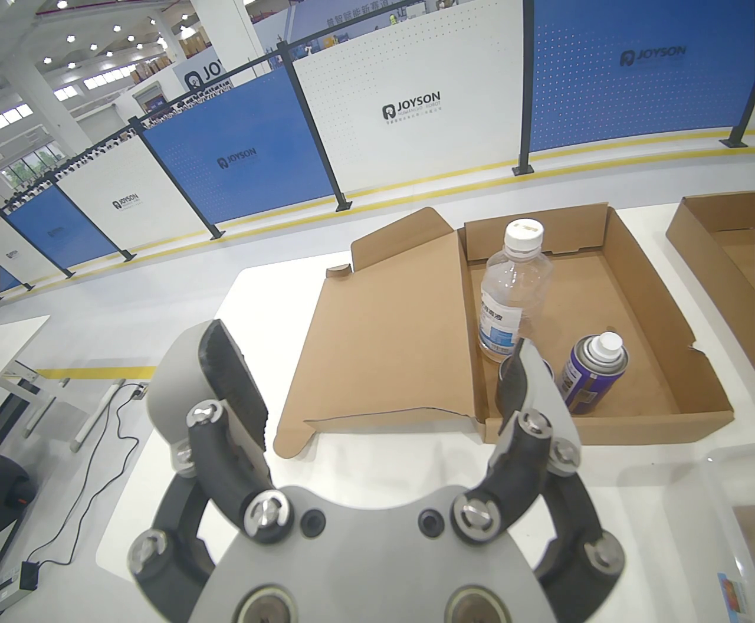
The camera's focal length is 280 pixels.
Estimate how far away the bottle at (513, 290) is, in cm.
25.4
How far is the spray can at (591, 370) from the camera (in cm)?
23.7
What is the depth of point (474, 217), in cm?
188.4
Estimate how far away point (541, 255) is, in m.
0.259
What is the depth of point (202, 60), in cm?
246.2
